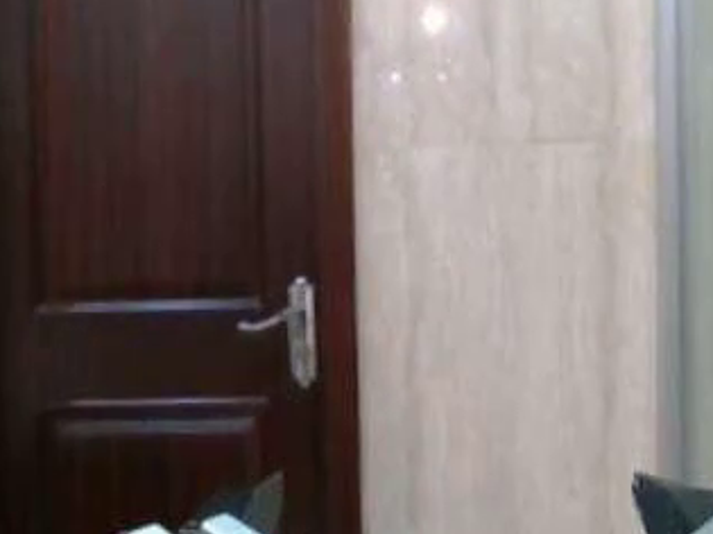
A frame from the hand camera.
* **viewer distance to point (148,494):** 1.47 metres
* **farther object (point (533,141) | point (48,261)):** point (48,261)
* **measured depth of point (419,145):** 1.27 metres
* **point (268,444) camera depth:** 1.44 metres
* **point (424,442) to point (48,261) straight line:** 0.77 metres
